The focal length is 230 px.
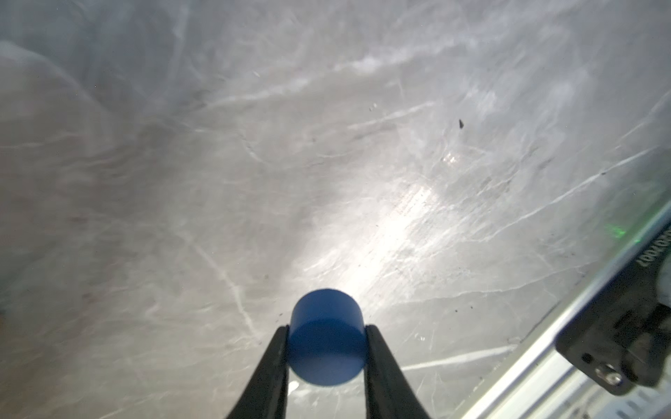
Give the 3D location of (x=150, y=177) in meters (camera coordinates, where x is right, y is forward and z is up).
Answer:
(-0.109, 0.145, 0.016)

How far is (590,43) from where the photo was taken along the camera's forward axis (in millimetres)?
137

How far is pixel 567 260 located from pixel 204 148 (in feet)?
0.834

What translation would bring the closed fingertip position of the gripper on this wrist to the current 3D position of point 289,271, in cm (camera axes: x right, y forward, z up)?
(-2.5, 6.7, 0.9)

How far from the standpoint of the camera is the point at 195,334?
0.555 ft

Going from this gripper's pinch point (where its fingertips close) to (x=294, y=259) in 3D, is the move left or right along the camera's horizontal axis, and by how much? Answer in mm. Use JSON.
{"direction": "left", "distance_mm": 21}

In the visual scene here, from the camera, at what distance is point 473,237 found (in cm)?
15.9

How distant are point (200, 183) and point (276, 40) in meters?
0.091

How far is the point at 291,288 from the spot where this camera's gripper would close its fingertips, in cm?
7.3

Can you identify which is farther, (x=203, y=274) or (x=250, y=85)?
(x=203, y=274)

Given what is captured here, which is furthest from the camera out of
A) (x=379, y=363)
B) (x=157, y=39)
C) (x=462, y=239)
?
(x=462, y=239)

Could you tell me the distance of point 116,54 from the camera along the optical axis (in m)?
0.131

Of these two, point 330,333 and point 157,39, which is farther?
point 157,39

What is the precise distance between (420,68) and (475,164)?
6.5 cm

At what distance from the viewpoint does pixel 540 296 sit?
171mm

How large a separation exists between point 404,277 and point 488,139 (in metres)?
0.099

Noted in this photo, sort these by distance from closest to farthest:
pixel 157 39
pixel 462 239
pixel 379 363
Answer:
1. pixel 379 363
2. pixel 157 39
3. pixel 462 239

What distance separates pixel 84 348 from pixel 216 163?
0.164 m

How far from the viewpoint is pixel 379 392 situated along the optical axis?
0.224 feet

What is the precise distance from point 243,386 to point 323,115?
0.194 m

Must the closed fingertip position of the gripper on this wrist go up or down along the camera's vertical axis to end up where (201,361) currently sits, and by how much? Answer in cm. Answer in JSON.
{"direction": "down", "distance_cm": 5.8}

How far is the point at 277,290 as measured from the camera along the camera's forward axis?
0.164m

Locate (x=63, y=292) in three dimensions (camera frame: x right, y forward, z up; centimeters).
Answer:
(-17.9, 16.0, -5.6)

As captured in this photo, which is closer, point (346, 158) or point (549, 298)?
point (346, 158)

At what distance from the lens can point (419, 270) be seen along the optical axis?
16.3cm

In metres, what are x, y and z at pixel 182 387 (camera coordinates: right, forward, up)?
(-0.109, 0.178, -0.129)

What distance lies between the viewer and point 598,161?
0.496ft
